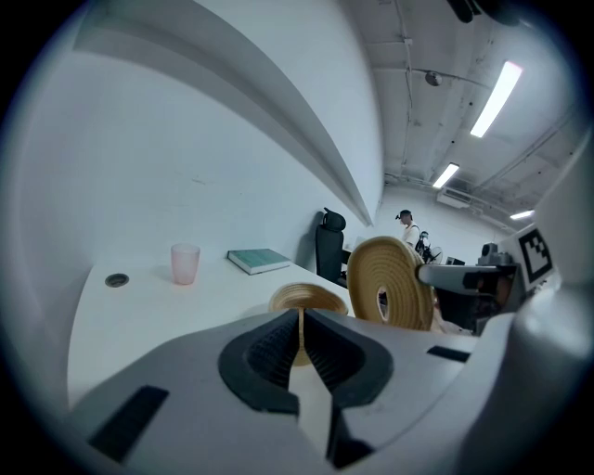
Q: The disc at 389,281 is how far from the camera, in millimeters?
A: 195 mm
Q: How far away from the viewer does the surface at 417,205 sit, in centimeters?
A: 380.9 cm
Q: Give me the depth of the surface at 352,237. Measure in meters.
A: 2.630 m
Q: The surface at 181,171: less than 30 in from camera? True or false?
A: true
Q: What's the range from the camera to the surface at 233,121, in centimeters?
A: 40.4 cm
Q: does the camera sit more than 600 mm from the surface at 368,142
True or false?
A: true
